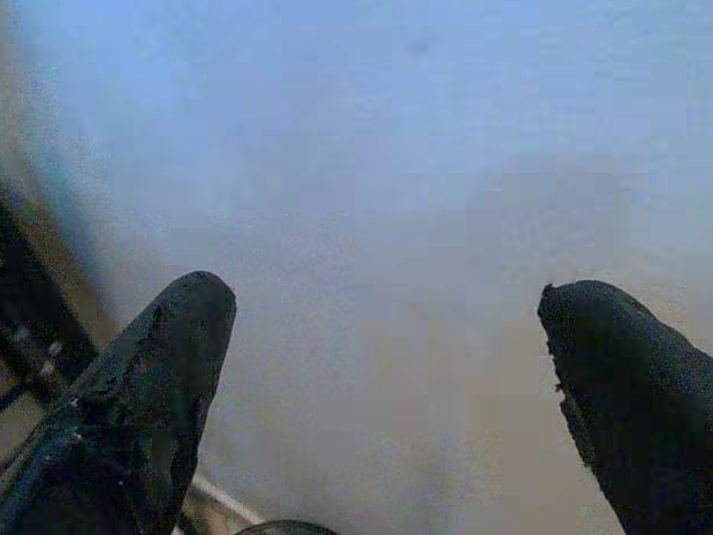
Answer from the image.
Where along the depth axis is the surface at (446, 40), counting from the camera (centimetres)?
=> 14.9 centimetres
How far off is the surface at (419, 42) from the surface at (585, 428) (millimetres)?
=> 125 millimetres
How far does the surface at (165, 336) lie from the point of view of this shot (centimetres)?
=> 7.3 centimetres
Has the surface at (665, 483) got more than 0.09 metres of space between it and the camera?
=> no
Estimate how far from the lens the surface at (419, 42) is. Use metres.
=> 0.153 metres
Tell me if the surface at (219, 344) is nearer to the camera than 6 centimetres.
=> no
